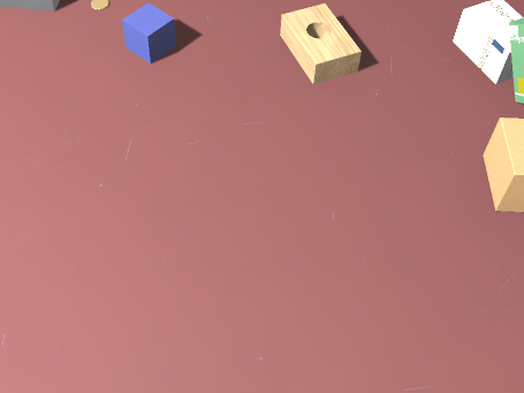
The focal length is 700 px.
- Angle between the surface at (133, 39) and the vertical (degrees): 0
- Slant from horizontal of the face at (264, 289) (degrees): 0
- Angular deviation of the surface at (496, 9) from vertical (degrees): 90
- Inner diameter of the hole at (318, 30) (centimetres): 2.4
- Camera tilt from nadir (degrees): 36
